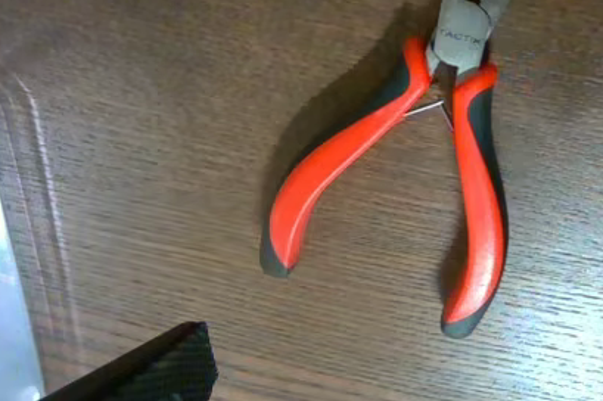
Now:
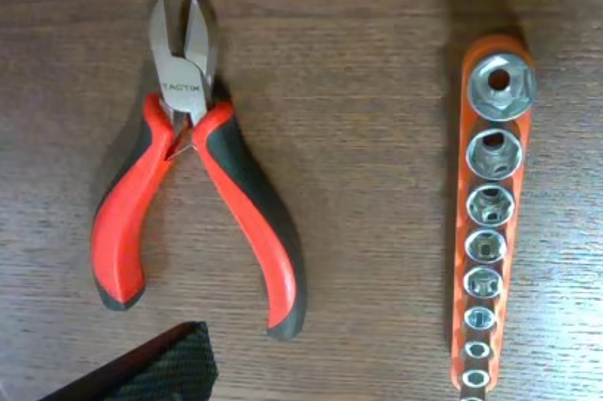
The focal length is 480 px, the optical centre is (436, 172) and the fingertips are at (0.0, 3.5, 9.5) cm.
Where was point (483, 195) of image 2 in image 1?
out of view
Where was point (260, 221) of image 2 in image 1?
[486, 201]
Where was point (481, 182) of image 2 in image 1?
out of view
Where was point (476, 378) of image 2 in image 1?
out of view
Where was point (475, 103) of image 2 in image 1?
out of view
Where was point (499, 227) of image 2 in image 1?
out of view
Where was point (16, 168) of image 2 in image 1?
[201, 96]
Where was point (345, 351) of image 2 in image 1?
[498, 360]
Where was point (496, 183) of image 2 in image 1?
out of view
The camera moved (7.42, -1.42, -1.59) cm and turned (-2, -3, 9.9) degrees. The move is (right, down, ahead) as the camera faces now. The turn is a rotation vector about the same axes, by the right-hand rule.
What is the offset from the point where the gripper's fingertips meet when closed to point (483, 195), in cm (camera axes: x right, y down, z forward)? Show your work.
In image 1: out of view, so can't triangulate
Estimated depth ≈ 12.3 cm
Right of the camera = (x − centre x) × depth / focal length = (483 − 436) × 12.3 / 480 = 1.2 cm
Down from the camera = (y − centre y) × depth / focal length = (195 − 172) × 12.3 / 480 = 0.6 cm
Offset = (right, down, depth) − fingertips = (1.2, 0.6, 12.3) − (0.0, 3.5, 9.5) = (1.2, -2.9, 2.8) cm
Would the fingertips close on that exact spot? no
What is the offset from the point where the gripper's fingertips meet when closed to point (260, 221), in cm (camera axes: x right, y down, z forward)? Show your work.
In image 1: (486, 201)
Lens distortion: small
With the camera's turn undone = (486, 201) rotated by (2, 3, -9.9) degrees = (514, 173)
Shift in x = 514 − 260 = 254 px
Pixels from centre = 514 − 436 = 78 px
Depth = (focal length × move right − pixels from centre × move ahead) / shift = (480 × 7.42 − 78 × (-1.59)) / 254 = (3561.6 − (-124.02)) / 254 = 3685.62 / 254 = 14.5 cm
Right of the camera = (x − centre x) × depth / focal length = (260 − 436) × 14.5 / 480 = -5.3 cm
Down from the camera = (y − centre y) × depth / focal length = (221 − 172) × 14.5 / 480 = 1.5 cm
Offset = (right, down, depth) − fingertips = (-5.3, 1.5, 14.5) − (0.0, 3.5, 9.5) = (-5.3, -2.0, 5.0) cm
Would the fingertips close on that exact spot? no
